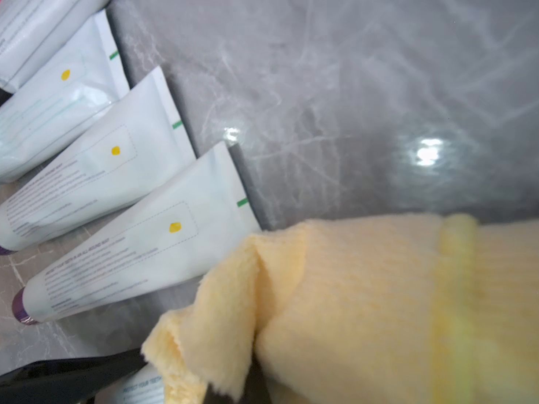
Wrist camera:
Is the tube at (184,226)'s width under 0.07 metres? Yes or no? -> Yes.
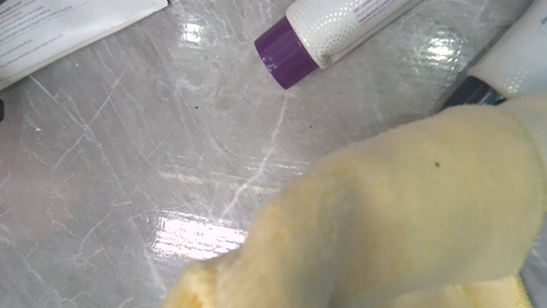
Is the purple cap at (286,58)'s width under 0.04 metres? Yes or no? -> Yes.
